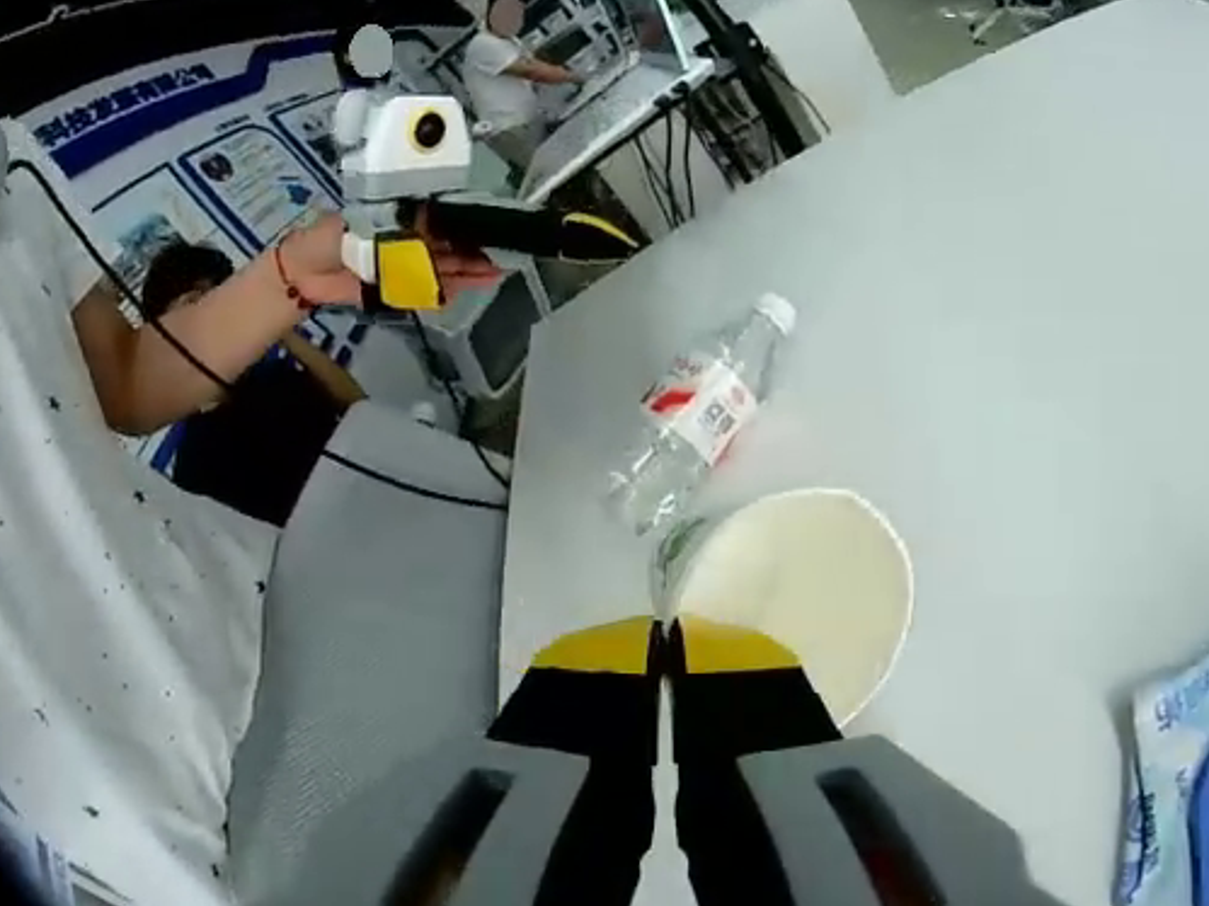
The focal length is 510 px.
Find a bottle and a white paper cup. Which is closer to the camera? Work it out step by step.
Bottle: pixel (711, 391), depth ≈ 29.9 cm
White paper cup: pixel (808, 570), depth ≈ 11.6 cm
Comparison: 11.6 < 29.9
Closer to the camera: white paper cup
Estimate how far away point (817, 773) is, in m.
0.049
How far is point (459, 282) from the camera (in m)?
0.330
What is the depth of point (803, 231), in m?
0.434
